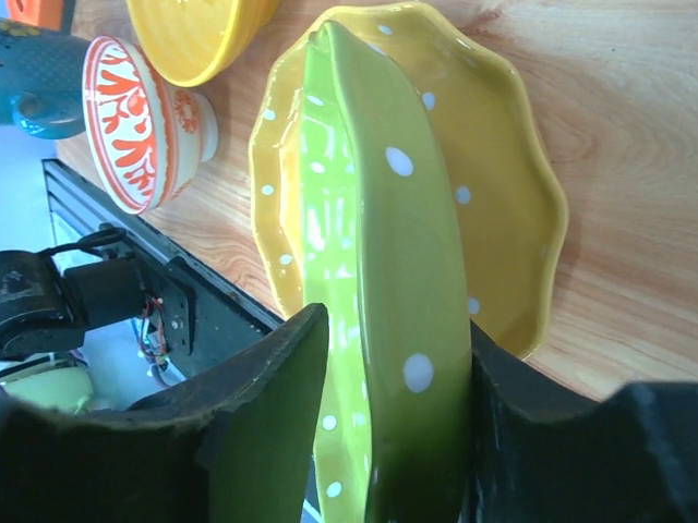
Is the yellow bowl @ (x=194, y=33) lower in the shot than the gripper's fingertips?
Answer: No.
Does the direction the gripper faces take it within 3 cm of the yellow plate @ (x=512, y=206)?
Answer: No.
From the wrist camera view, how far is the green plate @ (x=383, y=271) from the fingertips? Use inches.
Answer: Around 2.0 in.
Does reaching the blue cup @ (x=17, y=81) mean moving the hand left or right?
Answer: Left.
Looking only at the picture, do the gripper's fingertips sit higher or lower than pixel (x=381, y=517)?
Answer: Higher.
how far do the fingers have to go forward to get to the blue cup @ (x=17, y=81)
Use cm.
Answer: Around 24.6 cm.
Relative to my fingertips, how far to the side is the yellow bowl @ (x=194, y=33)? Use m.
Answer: Left by 0.117 m.
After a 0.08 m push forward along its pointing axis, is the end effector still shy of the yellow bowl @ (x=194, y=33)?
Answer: Yes.
